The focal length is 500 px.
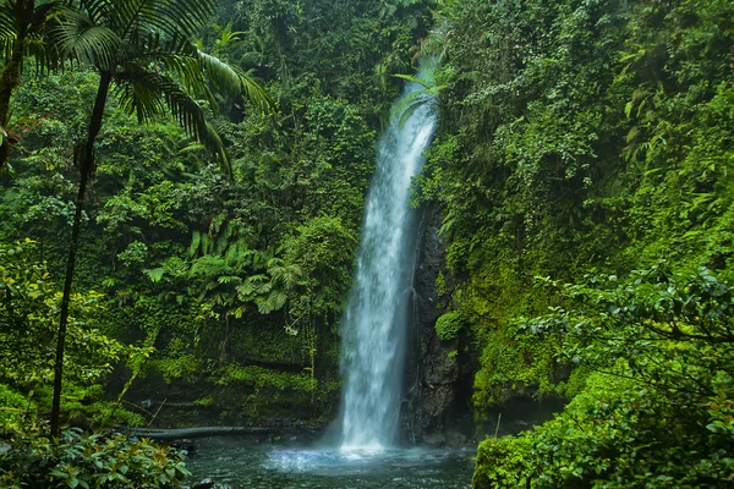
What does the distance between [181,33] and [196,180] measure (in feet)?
34.5

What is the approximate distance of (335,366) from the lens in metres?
14.4

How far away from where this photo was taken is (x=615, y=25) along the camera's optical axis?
32.7ft

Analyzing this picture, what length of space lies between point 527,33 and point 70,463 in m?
12.1

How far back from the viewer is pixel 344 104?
55.7 feet

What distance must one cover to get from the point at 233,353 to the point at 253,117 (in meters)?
7.66

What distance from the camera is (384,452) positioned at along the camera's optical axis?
38.3ft

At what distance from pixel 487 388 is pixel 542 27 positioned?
831 cm

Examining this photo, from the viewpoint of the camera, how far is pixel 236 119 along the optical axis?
18.4 m

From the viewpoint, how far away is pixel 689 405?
11.9 feet

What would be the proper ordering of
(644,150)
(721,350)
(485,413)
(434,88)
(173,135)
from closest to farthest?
1. (721,350)
2. (644,150)
3. (485,413)
4. (434,88)
5. (173,135)

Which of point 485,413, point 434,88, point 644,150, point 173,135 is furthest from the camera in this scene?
point 173,135

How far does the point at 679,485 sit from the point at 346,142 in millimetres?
14274

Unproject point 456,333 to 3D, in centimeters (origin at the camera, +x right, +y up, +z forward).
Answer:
(218, -215, 1201)

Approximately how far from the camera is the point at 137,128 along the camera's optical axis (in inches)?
608

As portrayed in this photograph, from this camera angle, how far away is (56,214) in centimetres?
1330

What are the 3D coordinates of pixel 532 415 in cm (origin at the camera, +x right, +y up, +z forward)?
(353, -363, 1055)

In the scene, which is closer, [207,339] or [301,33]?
[207,339]

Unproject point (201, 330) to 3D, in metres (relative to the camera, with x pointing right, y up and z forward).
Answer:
(-4.82, -2.51, 14.42)

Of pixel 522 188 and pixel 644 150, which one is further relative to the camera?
pixel 522 188

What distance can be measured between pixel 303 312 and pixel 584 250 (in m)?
7.28

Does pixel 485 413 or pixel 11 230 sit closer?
pixel 485 413

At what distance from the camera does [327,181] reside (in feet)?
52.1
